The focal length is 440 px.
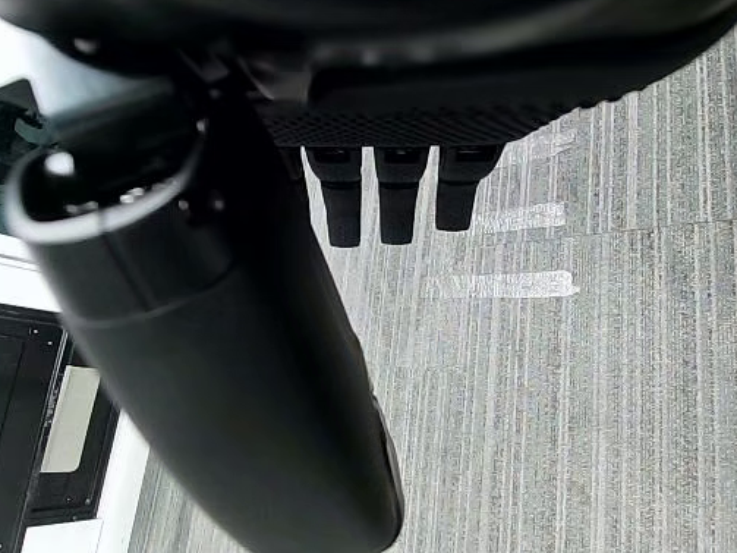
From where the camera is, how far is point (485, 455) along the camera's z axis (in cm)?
71.6

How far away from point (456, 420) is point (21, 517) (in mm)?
934

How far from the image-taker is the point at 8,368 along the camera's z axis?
944 mm

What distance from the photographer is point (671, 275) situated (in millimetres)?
599

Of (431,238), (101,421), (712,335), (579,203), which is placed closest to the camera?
(712,335)

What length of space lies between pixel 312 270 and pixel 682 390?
66.5cm

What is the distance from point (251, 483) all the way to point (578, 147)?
79.1cm

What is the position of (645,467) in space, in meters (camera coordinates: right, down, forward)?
(0.359, 0.247, 0.574)

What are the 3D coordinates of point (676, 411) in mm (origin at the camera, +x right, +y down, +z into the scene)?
(394, 173, 565)

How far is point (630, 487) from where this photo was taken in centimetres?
58.0

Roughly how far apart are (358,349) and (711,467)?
0.652 metres

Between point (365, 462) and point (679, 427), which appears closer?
point (365, 462)

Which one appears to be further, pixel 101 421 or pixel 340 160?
pixel 101 421

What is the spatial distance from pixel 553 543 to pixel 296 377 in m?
0.720

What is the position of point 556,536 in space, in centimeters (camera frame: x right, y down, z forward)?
(26.2, 36.3, 62.4)

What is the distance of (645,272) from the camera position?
2.039ft

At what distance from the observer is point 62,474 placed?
1.272 metres

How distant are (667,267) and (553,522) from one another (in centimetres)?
39.2

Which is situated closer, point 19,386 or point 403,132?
point 403,132

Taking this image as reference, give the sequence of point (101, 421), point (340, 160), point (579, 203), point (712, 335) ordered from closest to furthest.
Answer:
point (340, 160)
point (712, 335)
point (579, 203)
point (101, 421)

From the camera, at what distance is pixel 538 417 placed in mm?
676

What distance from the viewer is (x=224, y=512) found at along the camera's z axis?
0.071 metres

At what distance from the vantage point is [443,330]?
823mm
